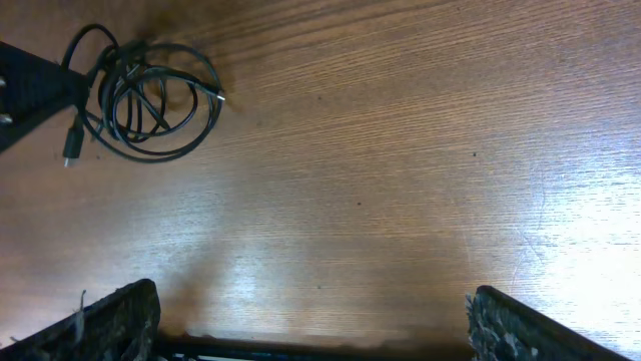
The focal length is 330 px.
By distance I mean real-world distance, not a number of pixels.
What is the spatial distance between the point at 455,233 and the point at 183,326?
0.372 m

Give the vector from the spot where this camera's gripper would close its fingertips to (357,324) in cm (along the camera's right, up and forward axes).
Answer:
(4.2, -11.9, 25.0)

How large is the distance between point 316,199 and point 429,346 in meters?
0.189

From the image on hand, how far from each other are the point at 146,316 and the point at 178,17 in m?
0.279

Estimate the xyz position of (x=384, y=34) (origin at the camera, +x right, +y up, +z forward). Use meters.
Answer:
(0.049, 0.108, 0.241)

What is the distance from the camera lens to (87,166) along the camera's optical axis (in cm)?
38.8

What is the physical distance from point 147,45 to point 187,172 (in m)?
0.128

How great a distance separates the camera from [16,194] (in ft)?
1.479

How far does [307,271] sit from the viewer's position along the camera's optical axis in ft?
1.116

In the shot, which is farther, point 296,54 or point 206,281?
point 206,281

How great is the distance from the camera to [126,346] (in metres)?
0.081

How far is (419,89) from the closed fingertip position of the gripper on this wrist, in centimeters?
19.9

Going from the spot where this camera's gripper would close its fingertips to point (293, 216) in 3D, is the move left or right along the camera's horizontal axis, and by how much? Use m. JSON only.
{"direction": "left", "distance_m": 0.023}

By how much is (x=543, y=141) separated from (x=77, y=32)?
43.2 cm

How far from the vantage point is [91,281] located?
1.538 feet

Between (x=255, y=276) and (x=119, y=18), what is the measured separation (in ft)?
0.961

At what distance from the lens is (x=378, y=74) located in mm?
252

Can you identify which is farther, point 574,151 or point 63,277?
point 63,277

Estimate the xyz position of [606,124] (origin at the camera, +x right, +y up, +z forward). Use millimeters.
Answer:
(196, 37, 218)

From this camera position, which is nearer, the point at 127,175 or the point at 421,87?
the point at 421,87

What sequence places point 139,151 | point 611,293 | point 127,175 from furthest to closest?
point 127,175, point 139,151, point 611,293

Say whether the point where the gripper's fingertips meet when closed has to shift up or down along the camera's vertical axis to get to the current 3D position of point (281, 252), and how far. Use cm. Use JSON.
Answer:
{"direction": "down", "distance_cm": 4.1}

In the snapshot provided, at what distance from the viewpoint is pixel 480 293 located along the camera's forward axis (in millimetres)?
91

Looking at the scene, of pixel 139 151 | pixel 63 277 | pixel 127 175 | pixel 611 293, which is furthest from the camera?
pixel 63 277

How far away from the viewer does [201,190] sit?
1.135 ft

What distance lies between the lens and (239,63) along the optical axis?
284 mm

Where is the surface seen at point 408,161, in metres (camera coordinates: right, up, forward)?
(0.075, 0.015, 0.268)
